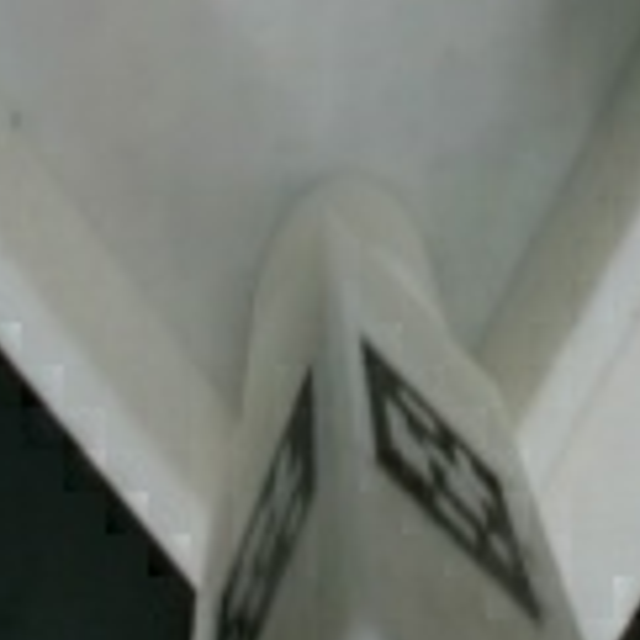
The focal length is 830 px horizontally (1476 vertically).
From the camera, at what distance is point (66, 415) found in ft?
0.404

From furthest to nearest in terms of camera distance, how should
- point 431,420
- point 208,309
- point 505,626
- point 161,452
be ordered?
1. point 208,309
2. point 161,452
3. point 431,420
4. point 505,626

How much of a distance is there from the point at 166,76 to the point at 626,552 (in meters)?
0.086

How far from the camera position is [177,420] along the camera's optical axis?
0.134 metres

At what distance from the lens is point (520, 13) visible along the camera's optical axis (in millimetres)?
140

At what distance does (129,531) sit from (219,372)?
0.078 feet

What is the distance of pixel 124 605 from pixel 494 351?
0.072 meters

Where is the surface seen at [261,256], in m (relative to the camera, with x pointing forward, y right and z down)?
(0.147, -0.010, -0.006)

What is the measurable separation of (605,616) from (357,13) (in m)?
0.069

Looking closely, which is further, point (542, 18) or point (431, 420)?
point (542, 18)

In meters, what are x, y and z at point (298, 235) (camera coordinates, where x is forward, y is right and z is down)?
(0.134, -0.003, -0.008)

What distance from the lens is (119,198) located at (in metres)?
0.145

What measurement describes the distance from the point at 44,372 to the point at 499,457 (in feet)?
0.209

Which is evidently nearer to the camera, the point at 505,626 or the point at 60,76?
the point at 505,626

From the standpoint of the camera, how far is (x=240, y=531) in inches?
3.40

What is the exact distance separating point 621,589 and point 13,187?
0.327 ft

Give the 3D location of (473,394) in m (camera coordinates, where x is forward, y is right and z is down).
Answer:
(0.113, 0.021, 0.006)

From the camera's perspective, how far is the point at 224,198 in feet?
0.477

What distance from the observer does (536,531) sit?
0.316 ft

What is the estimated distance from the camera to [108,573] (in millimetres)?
157

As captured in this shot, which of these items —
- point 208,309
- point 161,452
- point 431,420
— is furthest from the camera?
point 208,309

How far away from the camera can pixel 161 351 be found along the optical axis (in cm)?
14.2
